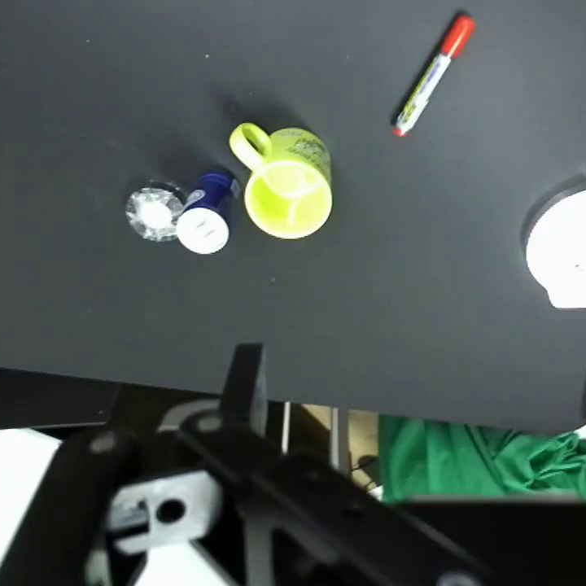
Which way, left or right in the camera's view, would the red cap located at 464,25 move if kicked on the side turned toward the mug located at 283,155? right
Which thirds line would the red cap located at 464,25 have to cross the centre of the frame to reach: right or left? left
